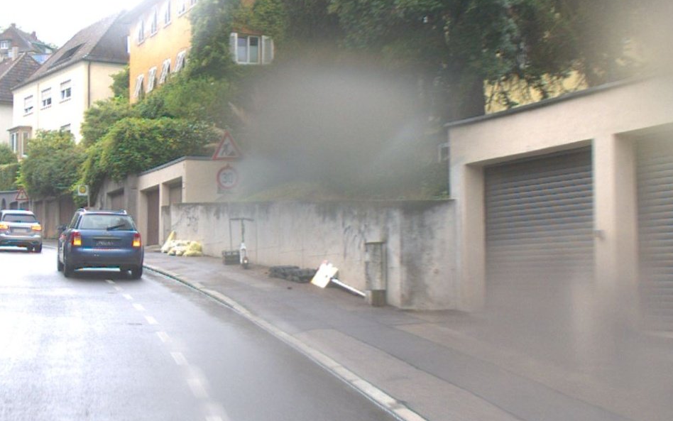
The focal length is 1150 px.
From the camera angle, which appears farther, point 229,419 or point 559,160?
point 559,160

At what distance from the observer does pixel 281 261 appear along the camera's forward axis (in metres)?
25.9

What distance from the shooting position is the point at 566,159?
15873 millimetres

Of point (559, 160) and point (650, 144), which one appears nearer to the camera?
point (650, 144)

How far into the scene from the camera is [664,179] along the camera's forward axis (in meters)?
13.9

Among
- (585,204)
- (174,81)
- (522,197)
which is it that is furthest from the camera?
(174,81)

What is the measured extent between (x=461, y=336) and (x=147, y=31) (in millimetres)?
50666

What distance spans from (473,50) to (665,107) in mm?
6328

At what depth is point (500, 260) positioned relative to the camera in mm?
17060

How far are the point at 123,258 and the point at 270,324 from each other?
30.0 ft

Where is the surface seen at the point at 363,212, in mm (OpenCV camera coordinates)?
(452, 32, 19838)

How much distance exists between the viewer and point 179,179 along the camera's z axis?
41.9 metres

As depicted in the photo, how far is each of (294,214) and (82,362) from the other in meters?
13.7

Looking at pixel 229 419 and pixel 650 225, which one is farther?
pixel 650 225

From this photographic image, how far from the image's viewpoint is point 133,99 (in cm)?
6537

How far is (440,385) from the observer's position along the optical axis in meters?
10.3

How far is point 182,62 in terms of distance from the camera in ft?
188

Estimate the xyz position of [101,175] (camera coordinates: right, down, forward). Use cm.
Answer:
(-1064, -150, 5111)

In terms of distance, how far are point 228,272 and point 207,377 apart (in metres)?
14.6

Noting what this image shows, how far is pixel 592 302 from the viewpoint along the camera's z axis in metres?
15.4

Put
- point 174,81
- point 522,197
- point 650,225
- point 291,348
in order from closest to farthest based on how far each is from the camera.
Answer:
1. point 291,348
2. point 650,225
3. point 522,197
4. point 174,81

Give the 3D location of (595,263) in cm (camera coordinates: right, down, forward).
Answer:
(328, 65, 1505)

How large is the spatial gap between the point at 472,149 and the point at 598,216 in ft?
9.98
